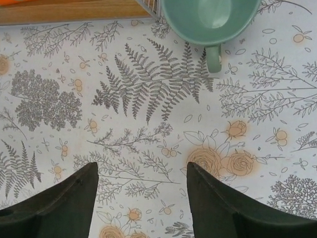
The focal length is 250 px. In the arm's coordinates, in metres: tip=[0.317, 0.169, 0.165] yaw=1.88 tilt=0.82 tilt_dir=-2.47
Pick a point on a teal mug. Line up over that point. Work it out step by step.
Teal mug: pixel (211, 8)
Where the gripper would land: (189, 137)
Offset right in the picture ~ 0.022 m
Offset up in the picture ~ 0.140 m
Picture right, in the arm's axes = (cos(yaw), sin(yaw)) = (cos(1.88), sin(1.88)) = (-0.304, 0.953)
Picture up, in the arm's axes = (-sin(yaw), cos(yaw)) = (-0.953, -0.304)
Move = offset right * picture right + offset up * picture up = 0.022 * (-0.304, 0.953) + 0.140 * (-0.953, -0.304) = (-0.140, -0.022) m
New position = tip + move = (0.317, 0.169) + (-0.140, -0.022) = (0.177, 0.147) m
Length of the move = sqrt((-0.140)**2 + (-0.022)**2) = 0.142 m
Lined up already (within 0.02 m)? 0.142 >= 0.02, so no
